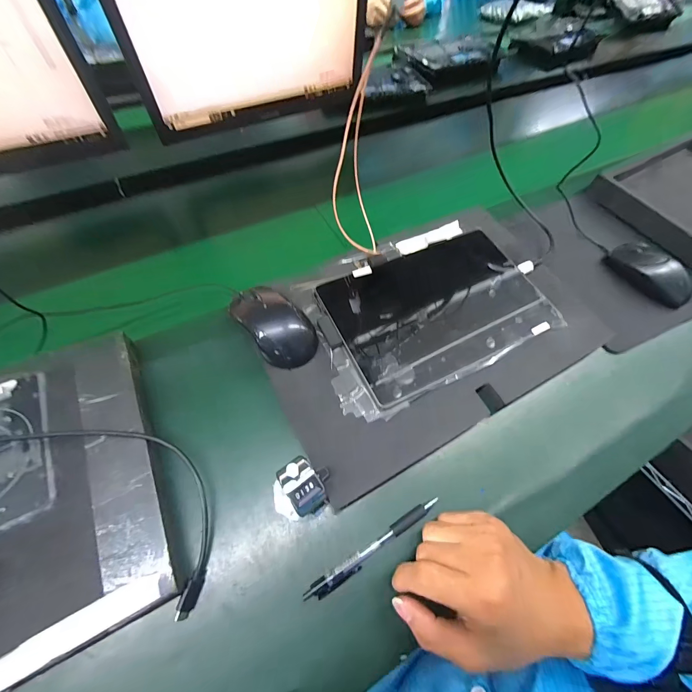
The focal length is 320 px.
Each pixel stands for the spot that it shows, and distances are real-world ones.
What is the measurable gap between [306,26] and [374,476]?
32.22 inches

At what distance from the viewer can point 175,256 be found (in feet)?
2.128

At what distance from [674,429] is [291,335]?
43.9 centimetres

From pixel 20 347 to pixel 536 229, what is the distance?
66.7cm

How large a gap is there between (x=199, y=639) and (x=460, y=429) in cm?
27.6

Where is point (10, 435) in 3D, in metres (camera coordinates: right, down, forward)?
(-0.295, 0.079, 0.282)

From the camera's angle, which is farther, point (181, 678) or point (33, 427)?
point (33, 427)

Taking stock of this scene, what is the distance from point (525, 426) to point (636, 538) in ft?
2.250

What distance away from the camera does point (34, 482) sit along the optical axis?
0.875 ft

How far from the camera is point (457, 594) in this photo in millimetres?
225

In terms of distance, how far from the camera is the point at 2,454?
27.5 centimetres

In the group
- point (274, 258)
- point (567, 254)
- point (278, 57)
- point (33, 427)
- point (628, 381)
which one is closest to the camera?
point (33, 427)

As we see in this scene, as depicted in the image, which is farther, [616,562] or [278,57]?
[278,57]

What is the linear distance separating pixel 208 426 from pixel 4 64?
1.622 feet

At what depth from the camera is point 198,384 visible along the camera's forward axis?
362 millimetres

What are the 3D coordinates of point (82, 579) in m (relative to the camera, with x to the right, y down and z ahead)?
(-0.203, 0.180, 0.247)

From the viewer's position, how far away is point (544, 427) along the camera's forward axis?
351 millimetres

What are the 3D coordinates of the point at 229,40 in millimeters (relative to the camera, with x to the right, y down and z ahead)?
(-209, -546, 572)

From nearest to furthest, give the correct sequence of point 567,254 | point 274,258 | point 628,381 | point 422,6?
point 628,381 → point 567,254 → point 274,258 → point 422,6

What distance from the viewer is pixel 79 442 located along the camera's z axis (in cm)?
28.8

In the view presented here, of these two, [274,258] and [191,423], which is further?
[274,258]

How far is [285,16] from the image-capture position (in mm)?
599

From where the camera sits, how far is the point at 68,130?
0.447 m
